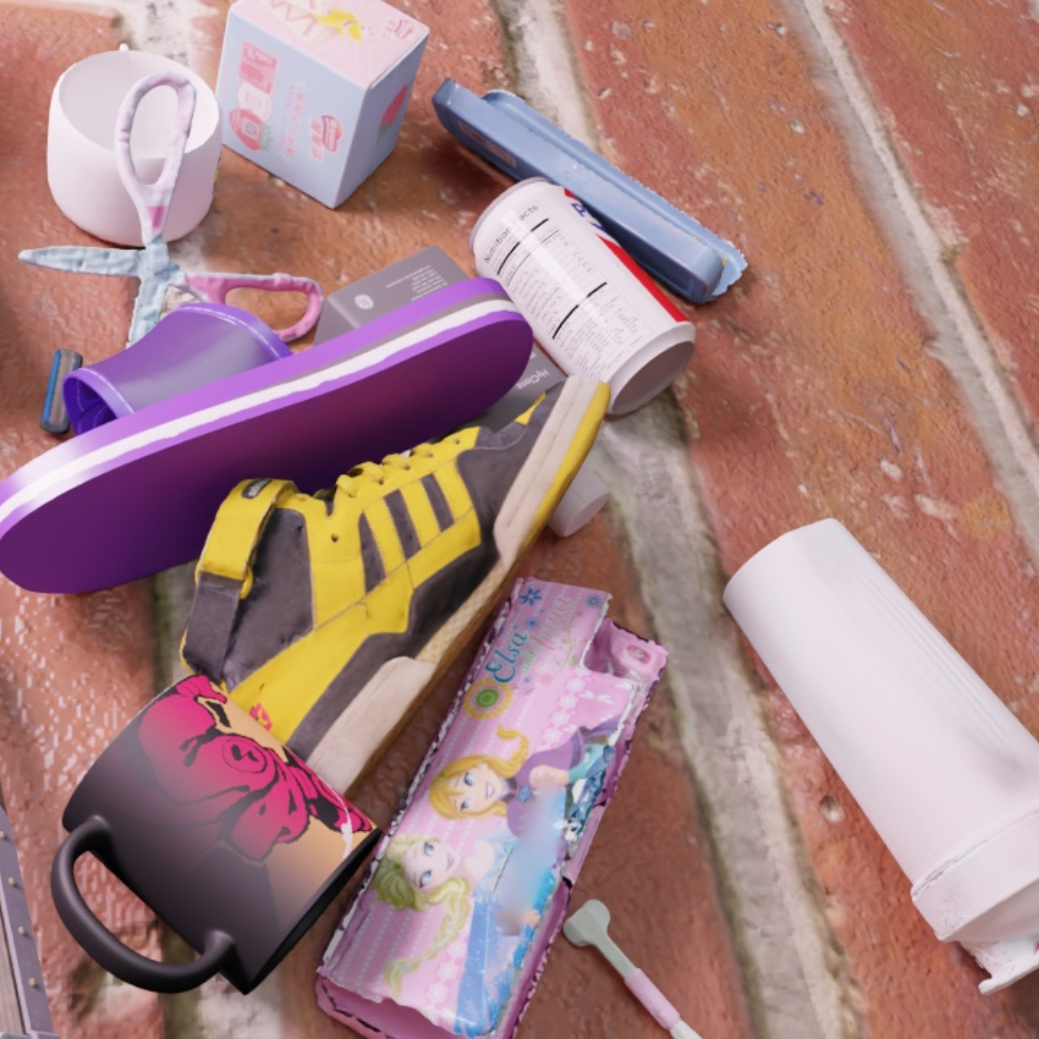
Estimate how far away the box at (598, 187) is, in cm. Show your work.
Edge pixels: (439, 86), (729, 287)
Real size across the line of sight ≈ 22.0 cm
Size in pixels = √((729 - 439)² + (287 - 86)²) = 353 px
Focal length ≈ 1320 px
Distance from the camera = focal length × real size / size in pixels = 1320 × 22.0 / 353 = 82.3 cm
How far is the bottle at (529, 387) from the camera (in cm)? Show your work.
Edge pixels: (337, 290), (606, 503)
Real size across the line of sight ≈ 18.4 cm
Size in pixels = √((606 - 337)² + (503 - 290)²) = 343 px
Distance from the camera = focal length × real size / size in pixels = 1320 × 18.4 / 343 = 70.8 cm
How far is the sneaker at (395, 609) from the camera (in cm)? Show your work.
Edge pixels: (601, 381), (302, 761)
Real size across the line of sight ≈ 22.3 cm
Size in pixels = √((601 - 302)² + (761 - 381)²) = 484 px
Distance from the camera = focal length × real size / size in pixels = 1320 × 22.3 / 484 = 60.8 cm
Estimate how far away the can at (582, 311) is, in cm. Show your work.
Edge pixels: (492, 201), (667, 386)
Real size across the line of sight ≈ 14.6 cm
Size in pixels = √((667 - 492)² + (386 - 201)²) = 255 px
Distance from the camera = focal length × real size / size in pixels = 1320 × 14.6 / 255 = 75.6 cm
